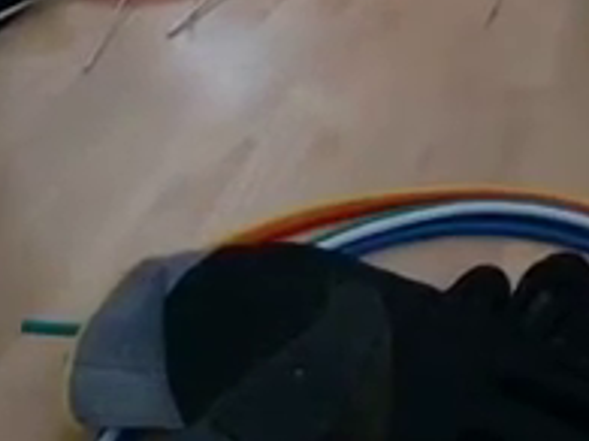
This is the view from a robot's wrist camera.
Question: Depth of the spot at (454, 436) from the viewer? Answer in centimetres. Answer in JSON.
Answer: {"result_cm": 26.2}

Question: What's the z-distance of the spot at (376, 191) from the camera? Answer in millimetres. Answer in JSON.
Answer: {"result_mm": 426}

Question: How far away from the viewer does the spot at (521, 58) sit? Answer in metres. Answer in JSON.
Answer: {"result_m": 0.496}

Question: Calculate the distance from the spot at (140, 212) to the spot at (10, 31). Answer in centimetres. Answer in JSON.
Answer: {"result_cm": 23.3}

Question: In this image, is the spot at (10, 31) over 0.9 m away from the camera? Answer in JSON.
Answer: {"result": false}

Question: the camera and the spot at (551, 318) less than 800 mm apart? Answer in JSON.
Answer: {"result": true}

